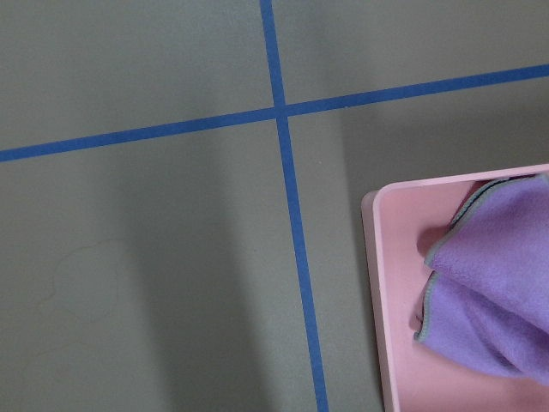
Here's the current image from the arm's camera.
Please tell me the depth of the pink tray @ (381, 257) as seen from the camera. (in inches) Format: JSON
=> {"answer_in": 10}
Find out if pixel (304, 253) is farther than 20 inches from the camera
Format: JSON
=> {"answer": false}
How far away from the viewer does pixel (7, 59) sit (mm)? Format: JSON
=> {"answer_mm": 353}
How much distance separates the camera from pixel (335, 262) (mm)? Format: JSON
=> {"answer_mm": 352}
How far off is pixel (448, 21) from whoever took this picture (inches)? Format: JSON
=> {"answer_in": 13}
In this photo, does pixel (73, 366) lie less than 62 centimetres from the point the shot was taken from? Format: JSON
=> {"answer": true}
